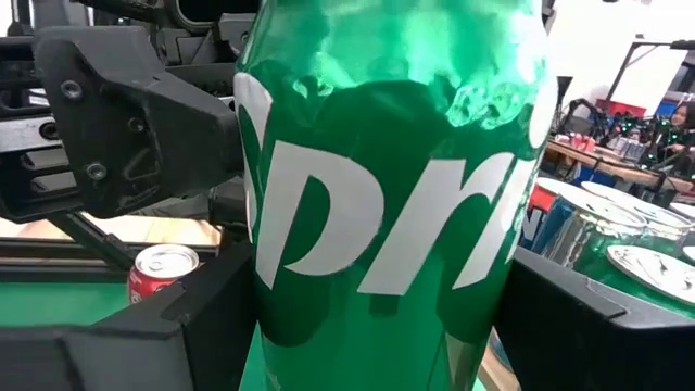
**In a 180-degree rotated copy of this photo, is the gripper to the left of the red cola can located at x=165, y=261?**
yes

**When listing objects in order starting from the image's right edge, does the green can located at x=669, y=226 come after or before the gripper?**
before

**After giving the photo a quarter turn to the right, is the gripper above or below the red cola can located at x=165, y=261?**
below

